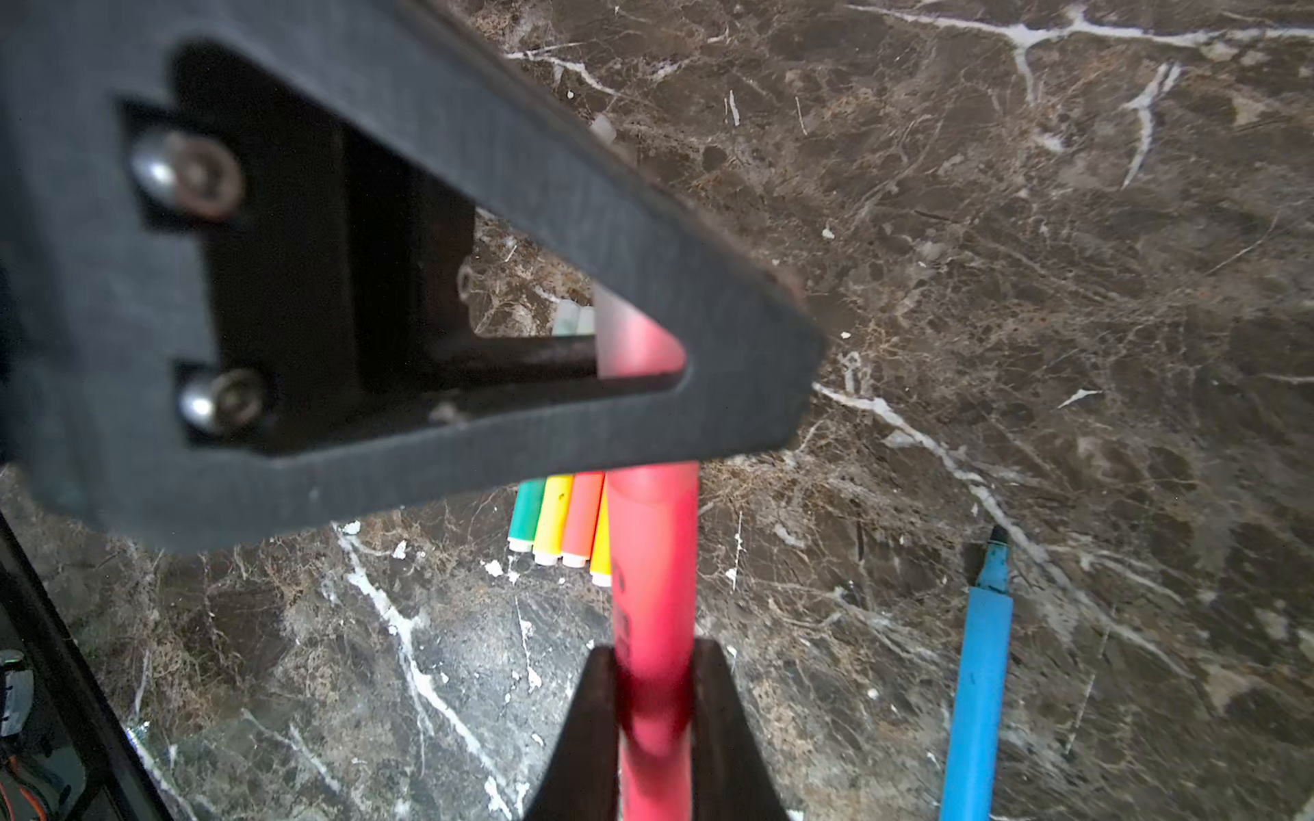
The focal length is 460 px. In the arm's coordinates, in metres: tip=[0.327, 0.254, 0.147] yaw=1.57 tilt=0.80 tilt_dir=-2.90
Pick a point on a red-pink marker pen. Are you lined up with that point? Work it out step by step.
Red-pink marker pen: at (655, 555)
Going straight down, the gripper lands at: (657, 671)
Offset right in the picture ~ 0.005 m
Offset up in the picture ~ 0.021 m
Picture right, in the arm's axes = (cos(yaw), sin(yaw)) = (cos(1.57), sin(1.57)) = (0.001, 1.000)
Picture up, in the arm's axes = (-sin(yaw), cos(yaw)) = (-1.000, 0.001)
Move = offset right * picture right + offset up * picture up = 0.005 * (0.001, 1.000) + 0.021 * (-1.000, 0.001) = (-0.021, 0.005) m
Target = tip + move = (0.327, 0.254) + (-0.021, 0.005) = (0.306, 0.259) m
Length of the move = sqrt((-0.021)**2 + 0.005**2) = 0.022 m
Lined up (within 0.02 m)? 0.022 >= 0.02, so no
